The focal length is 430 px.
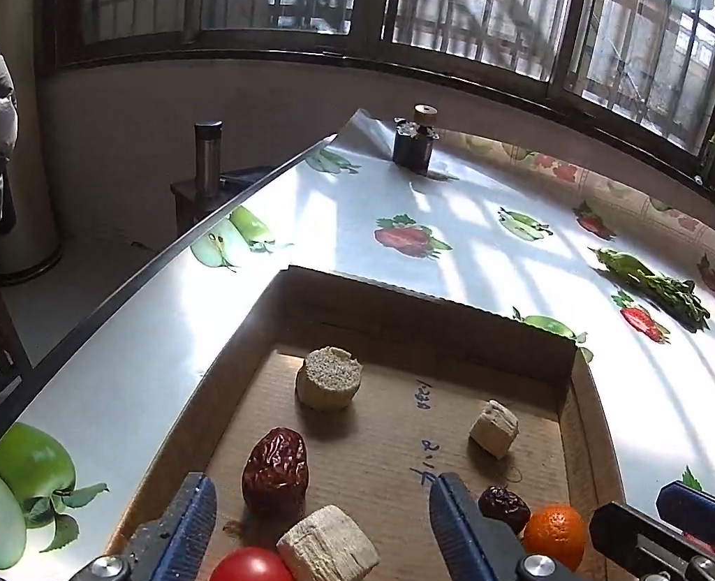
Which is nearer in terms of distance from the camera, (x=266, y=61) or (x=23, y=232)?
(x=266, y=61)

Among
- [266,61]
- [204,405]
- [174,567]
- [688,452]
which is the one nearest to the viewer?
[174,567]

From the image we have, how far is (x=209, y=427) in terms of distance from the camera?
0.185 metres

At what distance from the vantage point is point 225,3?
1.279 m

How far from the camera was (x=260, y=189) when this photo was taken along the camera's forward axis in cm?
40.2

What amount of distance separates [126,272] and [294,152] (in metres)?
0.825

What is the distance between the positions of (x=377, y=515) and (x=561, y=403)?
15.1cm

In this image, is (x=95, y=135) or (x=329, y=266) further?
(x=95, y=135)

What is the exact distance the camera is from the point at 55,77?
129.3cm

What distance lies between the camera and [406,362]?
26.3 centimetres

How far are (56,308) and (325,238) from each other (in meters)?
1.433

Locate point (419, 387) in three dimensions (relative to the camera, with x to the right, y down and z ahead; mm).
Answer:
(37, 56, 248)

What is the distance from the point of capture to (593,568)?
0.499ft

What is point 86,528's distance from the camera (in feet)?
0.458

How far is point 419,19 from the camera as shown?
1208 millimetres

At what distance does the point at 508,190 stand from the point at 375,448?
1.775 feet

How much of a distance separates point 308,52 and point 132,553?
1417 millimetres

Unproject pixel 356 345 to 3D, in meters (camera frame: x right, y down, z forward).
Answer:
(-0.001, 0.034, 0.267)

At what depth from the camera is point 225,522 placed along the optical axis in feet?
0.524

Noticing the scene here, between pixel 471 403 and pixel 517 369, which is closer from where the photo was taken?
pixel 471 403

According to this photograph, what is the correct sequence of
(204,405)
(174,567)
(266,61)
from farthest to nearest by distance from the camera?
(266,61)
(204,405)
(174,567)

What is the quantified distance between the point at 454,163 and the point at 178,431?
0.616 metres

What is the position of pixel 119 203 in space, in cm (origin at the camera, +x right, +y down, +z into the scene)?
(-97.6, -40.2, 157.8)
